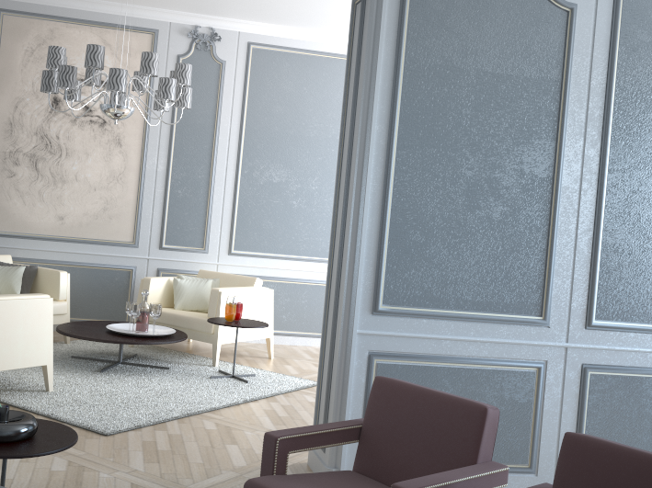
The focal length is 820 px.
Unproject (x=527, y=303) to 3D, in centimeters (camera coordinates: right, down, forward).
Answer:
(89, 26, 366)

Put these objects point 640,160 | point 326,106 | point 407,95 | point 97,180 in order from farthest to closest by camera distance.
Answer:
1. point 326,106
2. point 97,180
3. point 640,160
4. point 407,95

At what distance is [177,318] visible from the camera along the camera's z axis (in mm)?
5967

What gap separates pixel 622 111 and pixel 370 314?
1.48m

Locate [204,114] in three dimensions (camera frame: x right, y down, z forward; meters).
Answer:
(-1.03, -1.10, 6.86)

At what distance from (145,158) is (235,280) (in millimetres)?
1328

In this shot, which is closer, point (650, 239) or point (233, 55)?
point (650, 239)

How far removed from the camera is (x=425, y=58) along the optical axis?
3487 millimetres

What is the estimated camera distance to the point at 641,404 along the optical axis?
3.83 m

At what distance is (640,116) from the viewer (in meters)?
3.75

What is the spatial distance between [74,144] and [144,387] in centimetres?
259

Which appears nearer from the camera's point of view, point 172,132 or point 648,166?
point 648,166

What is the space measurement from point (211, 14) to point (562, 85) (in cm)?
385

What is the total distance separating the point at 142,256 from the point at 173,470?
353 cm

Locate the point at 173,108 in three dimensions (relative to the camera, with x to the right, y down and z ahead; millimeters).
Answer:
(-1289, -1141, 6789)

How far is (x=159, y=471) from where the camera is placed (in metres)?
3.45

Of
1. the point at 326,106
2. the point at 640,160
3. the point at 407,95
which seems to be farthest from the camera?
the point at 326,106

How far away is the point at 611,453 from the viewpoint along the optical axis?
210 centimetres

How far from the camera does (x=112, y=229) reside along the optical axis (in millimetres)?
6725

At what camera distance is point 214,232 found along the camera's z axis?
273 inches

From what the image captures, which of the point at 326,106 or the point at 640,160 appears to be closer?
the point at 640,160

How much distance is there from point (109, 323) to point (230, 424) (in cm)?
186

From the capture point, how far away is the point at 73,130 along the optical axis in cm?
660
